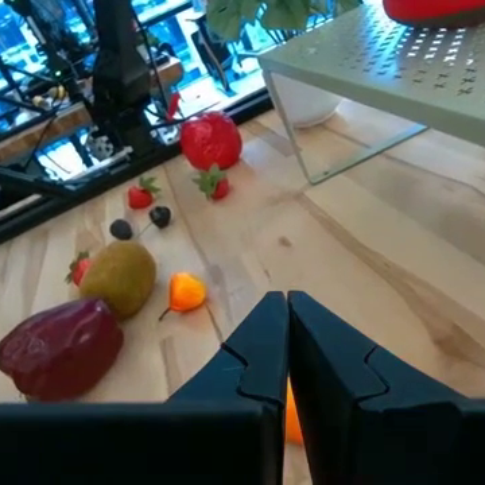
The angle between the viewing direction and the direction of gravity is 59°.
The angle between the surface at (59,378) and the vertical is 2°.
